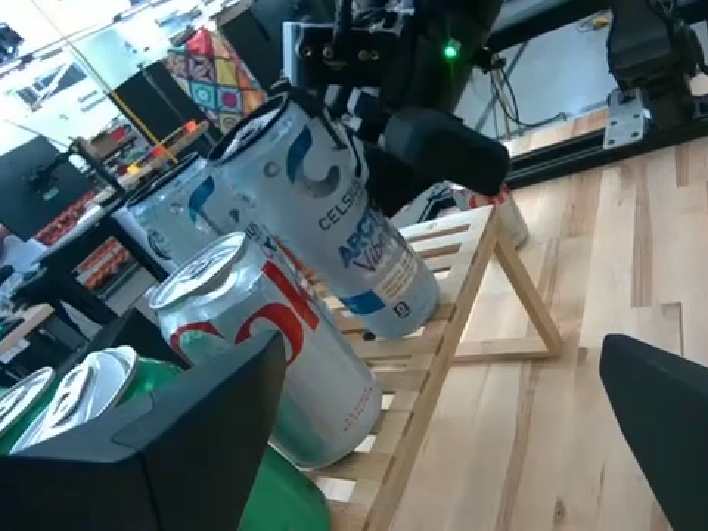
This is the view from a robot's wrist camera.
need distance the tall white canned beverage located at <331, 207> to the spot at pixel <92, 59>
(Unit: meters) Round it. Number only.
5.36
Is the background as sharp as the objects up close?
No, the background looks softer and blurrier than the nearby objects.
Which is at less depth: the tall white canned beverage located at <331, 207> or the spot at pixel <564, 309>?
tall white canned beverage located at <331, 207>
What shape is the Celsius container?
It is a tall, slim cylinder.
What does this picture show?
Several drink cans, including Celsius and Coke cans, stand on a slatted wooden rack on a wooden table, with robot hardware around them and a cluttered workshop behind.
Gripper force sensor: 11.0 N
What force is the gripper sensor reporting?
11.0 N
